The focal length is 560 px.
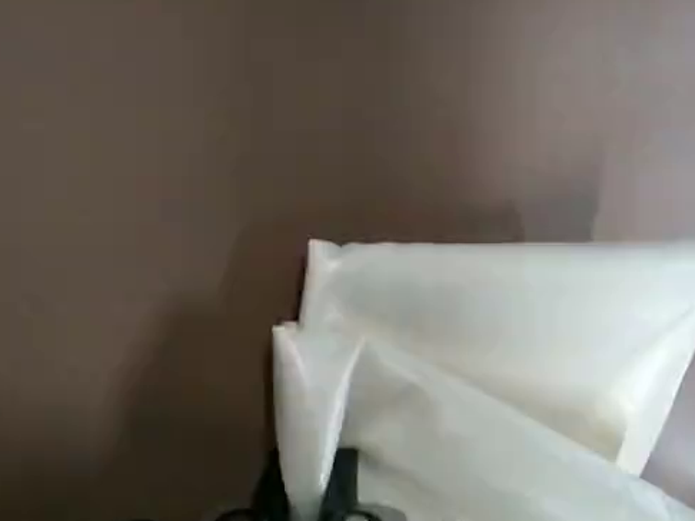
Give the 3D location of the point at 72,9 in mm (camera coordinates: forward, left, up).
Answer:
(103, 50, 45)

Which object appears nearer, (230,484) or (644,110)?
(230,484)

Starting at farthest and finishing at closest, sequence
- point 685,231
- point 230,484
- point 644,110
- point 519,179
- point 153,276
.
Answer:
point 685,231 → point 644,110 → point 519,179 → point 230,484 → point 153,276

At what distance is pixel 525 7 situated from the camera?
0.191 metres

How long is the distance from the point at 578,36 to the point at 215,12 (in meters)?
0.154

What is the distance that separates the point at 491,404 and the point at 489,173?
0.272 ft

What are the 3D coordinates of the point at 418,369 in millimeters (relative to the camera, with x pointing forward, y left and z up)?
(158, -20, -32)

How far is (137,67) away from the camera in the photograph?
0.112 meters

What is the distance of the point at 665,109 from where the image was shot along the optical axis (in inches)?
11.22

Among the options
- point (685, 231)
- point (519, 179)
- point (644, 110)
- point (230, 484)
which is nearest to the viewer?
point (230, 484)

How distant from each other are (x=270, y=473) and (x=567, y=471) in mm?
88

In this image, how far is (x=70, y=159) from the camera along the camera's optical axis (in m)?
0.106

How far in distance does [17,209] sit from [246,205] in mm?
48

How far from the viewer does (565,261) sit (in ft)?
0.606

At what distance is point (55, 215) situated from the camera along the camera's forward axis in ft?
0.349

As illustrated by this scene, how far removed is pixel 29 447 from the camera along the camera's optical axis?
0.363 ft

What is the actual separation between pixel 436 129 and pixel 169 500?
131 millimetres

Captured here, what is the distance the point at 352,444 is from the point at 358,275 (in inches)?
1.91

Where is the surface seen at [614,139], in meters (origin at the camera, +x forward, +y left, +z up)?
(0.257, -0.122, 0.055)

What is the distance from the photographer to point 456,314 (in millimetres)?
172

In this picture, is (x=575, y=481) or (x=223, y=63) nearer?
(x=223, y=63)

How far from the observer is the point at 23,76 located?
3.91 inches

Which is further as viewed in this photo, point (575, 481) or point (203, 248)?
point (575, 481)
